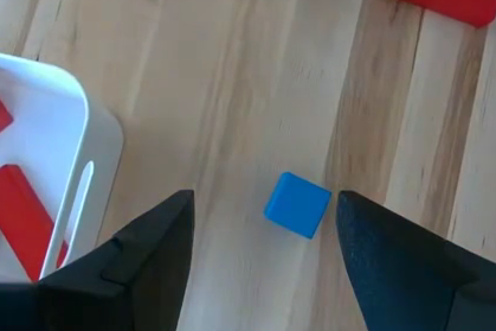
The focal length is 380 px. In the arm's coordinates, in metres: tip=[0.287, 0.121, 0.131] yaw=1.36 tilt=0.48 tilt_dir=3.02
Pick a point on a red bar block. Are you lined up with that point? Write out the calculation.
Red bar block: pixel (6, 192)
Where the gripper would land: (263, 200)
Gap right in the picture ≈ -0.165 m
Gap up in the picture ≈ 0.005 m
Picture right, in the arm's axes = (cos(yaw), sin(yaw)) = (cos(1.36), sin(1.36)) = (0.209, 0.978)
Picture up, in the arm's axes = (-sin(yaw), cos(yaw)) = (-0.978, 0.209)
Move = gap right · picture right + gap up · picture up = -0.165 · (0.209, 0.978) + 0.005 · (-0.978, 0.209) = (-0.039, -0.160) m
New position = tip + move = (0.287, 0.121) + (-0.039, -0.160) = (0.248, -0.039) m
Length of the move = √((-0.039)² + (-0.160)²) = 0.165 m
Lined up (within 0.02 m)? 0.165 ≥ 0.02, so no
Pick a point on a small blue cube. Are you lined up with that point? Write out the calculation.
Small blue cube: pixel (298, 201)
Where the gripper would land: (263, 200)
Gap right in the picture ≈ 0.020 m
Gap up in the picture ≈ 0.000 m
Picture right, in the arm's axes = (cos(yaw), sin(yaw)) = (cos(1.36), sin(1.36)) = (0.209, 0.978)
Picture up, in the arm's axes = (-sin(yaw), cos(yaw)) = (-0.978, 0.209)
Move = gap right · picture right + gap up · picture up = 0.020 · (0.209, 0.978) + 0.000 · (-0.978, 0.209) = (0.004, 0.020) m
New position = tip + move = (0.287, 0.121) + (0.004, 0.020) = (0.291, 0.141) m
Length of the move = √(0.004² + 0.020²) = 0.02040 m
Lined up (within 0.02 m)? 0.02040 ≥ 0.02, so no
